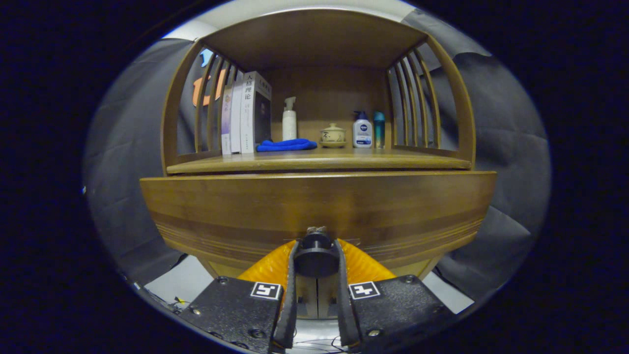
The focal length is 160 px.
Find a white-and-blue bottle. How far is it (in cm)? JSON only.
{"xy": [362, 130], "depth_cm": 46.8}
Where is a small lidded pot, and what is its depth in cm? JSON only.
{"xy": [332, 133], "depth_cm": 43.6}
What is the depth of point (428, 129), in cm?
29.7
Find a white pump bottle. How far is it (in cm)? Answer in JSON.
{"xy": [289, 120], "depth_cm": 45.4}
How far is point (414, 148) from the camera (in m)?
0.36
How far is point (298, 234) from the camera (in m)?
0.15
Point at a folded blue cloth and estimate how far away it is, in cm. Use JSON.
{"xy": [287, 144], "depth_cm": 38.1}
